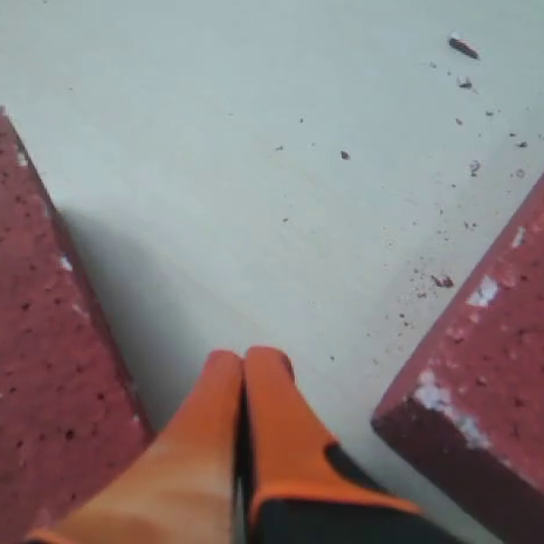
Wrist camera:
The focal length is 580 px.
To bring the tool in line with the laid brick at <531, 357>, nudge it right.
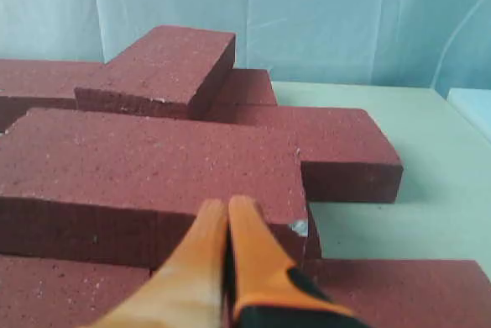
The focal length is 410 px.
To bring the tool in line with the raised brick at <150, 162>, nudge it left.
